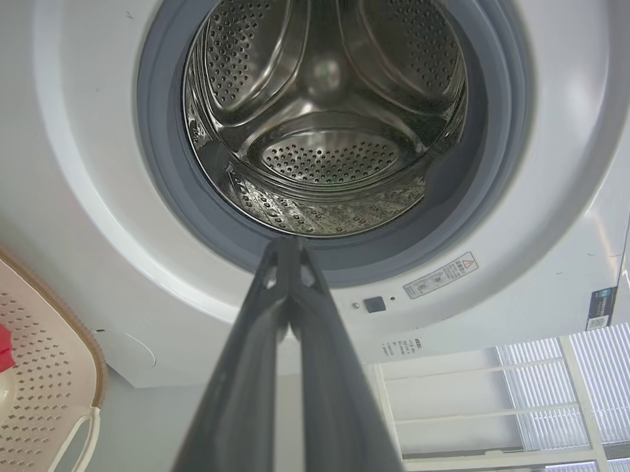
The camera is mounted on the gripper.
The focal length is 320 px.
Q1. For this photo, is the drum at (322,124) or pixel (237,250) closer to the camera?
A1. Pixel (237,250)

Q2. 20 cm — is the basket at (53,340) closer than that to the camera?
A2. No

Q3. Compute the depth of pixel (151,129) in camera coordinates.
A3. Roughly 29.3 cm

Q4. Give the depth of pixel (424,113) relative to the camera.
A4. Roughly 62.0 cm

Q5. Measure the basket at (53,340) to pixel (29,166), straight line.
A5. Roughly 21.4 cm

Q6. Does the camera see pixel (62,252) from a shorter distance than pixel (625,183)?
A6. No

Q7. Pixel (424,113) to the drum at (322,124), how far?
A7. Roughly 19.9 cm

